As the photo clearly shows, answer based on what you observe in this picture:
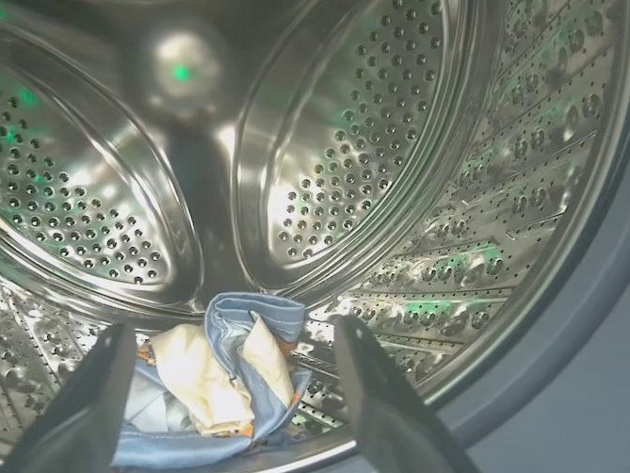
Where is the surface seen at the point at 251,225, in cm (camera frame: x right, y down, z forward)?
(-6.5, -1.1, 47.4)

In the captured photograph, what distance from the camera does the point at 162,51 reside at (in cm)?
39.9

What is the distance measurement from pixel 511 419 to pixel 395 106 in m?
0.33

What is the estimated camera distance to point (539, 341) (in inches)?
6.99

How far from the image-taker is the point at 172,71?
0.41 meters

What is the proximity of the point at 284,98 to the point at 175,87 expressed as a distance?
102 mm

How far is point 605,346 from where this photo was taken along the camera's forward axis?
15.5 cm

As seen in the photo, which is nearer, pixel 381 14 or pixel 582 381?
pixel 582 381

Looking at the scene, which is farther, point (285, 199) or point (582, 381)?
point (285, 199)

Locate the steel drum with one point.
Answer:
(51,165)

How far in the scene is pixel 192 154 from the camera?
435 mm

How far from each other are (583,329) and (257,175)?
0.35 m

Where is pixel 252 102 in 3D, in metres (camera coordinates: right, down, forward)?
(-0.059, -0.125, 0.440)

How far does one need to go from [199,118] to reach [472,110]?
9.27 inches

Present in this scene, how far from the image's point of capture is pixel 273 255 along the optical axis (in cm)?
48.8

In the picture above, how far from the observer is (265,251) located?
484 millimetres

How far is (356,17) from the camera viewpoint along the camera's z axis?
1.393 ft
